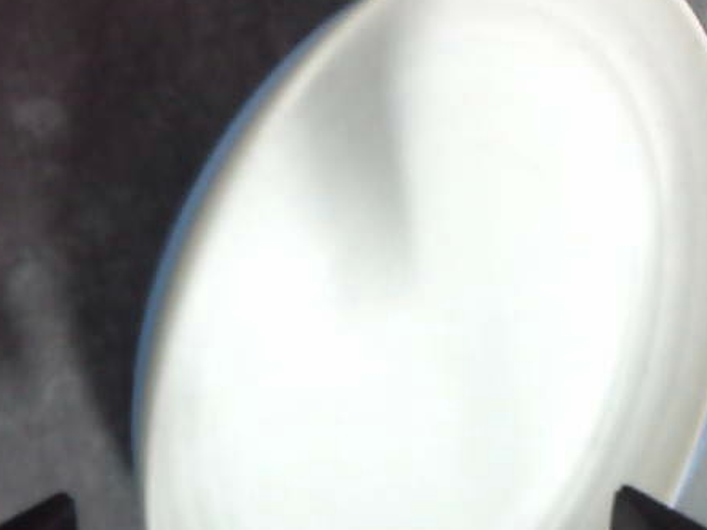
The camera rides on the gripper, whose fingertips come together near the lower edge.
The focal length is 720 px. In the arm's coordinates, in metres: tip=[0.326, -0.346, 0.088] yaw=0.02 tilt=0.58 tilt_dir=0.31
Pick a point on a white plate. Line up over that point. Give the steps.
White plate: pixel (447, 352)
Going straight down, the gripper lands at: (237, 432)
Gap right in the picture ≈ 0.062 m
Gap up in the picture ≈ 0.011 m
Picture right, in the arm's axes = (cos(yaw), sin(yaw)) = (cos(0.02), sin(0.02)) = (1.000, 0.020)
Picture up, in the arm's axes = (-sin(yaw), cos(yaw)) = (-0.020, 1.000)
Move = gap right × picture right + gap up × picture up = 0.062 × (1.000, 0.020) + 0.011 × (-0.020, 1.000) = (0.062, 0.012) m
Goal = tip + move = (0.326, -0.346) + (0.062, 0.012) = (0.388, -0.334) m
Distance to move = √(0.062² + 0.012²) = 0.063 m
Lined up before moving (within 0.02 m)? 0.063 ≥ 0.02, so no
